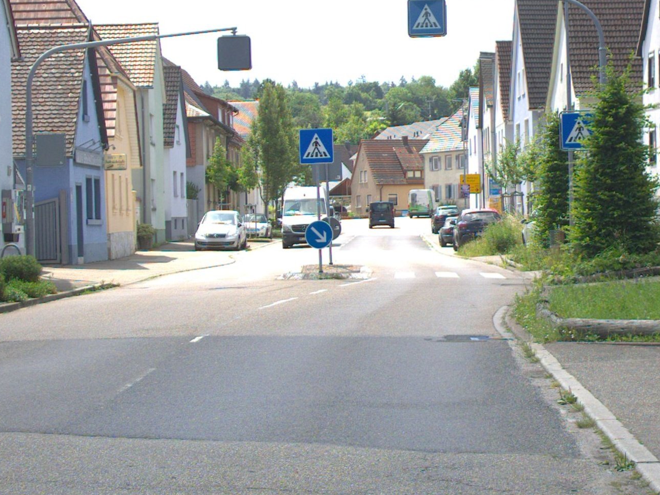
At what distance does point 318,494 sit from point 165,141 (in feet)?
211

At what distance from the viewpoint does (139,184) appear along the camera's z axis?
198 ft

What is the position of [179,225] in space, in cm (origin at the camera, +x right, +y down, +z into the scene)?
(-688, -102, 7999)

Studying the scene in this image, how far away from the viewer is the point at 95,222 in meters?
50.2

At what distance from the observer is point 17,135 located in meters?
41.1

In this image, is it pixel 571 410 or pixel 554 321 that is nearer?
pixel 571 410

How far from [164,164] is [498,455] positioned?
63.0m

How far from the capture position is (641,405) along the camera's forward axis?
1305 centimetres

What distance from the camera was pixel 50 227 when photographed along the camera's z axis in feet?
139

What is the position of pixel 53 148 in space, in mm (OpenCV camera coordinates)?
(-6655, -2380, 42189)

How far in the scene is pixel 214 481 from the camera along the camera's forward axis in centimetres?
966

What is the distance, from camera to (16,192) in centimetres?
4088

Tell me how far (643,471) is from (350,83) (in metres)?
27.5

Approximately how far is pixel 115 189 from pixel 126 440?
4242cm

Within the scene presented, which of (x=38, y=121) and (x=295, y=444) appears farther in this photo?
(x=38, y=121)

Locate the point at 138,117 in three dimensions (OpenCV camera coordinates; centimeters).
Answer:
(-670, -452, 6139)

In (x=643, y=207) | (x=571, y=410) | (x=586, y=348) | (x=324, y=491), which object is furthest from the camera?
(x=643, y=207)

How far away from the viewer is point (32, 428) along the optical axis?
11951mm

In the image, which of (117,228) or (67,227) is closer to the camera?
(67,227)

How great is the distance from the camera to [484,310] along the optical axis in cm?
2574

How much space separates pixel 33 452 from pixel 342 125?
88.0 feet

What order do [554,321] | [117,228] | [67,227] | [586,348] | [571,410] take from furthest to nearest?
[117,228]
[67,227]
[554,321]
[586,348]
[571,410]

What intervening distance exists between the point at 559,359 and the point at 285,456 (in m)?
6.93
